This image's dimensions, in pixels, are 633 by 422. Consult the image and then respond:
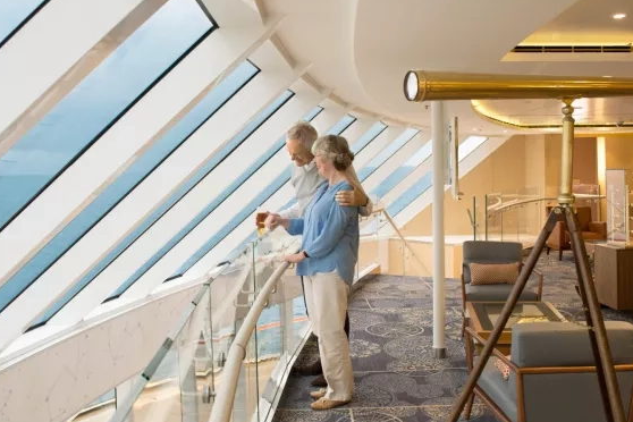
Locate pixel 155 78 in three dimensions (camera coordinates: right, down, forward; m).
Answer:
(-1.24, -1.02, 5.15)

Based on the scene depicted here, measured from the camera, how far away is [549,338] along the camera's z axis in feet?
10.3

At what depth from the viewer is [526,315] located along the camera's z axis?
4.93 metres

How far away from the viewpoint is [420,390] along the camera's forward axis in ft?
15.4

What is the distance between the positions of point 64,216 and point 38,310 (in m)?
1.56

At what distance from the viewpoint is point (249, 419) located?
10.4 ft

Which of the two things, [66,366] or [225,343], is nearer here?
[225,343]

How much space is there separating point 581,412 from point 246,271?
1729 mm

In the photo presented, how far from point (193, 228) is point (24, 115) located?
19.2 feet

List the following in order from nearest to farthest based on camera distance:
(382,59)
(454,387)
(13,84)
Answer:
(13,84)
(454,387)
(382,59)

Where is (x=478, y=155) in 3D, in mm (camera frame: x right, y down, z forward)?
(4183, -1427, 17255)

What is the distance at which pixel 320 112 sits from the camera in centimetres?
970

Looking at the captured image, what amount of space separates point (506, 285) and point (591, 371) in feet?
10.9

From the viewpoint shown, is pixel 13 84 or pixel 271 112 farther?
pixel 271 112

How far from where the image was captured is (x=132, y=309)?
8.08 meters

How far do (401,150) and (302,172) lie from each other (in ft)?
34.1

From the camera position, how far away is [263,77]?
256 inches

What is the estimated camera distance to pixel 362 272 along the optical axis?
10108 mm

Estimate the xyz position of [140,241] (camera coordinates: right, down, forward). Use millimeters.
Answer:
(-2041, 346, 7736)

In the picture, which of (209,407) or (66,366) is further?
(66,366)

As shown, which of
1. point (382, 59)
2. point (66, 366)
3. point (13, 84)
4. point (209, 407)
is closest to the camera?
point (209, 407)

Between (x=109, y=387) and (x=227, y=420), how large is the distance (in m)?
6.44

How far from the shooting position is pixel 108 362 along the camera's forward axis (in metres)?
7.46
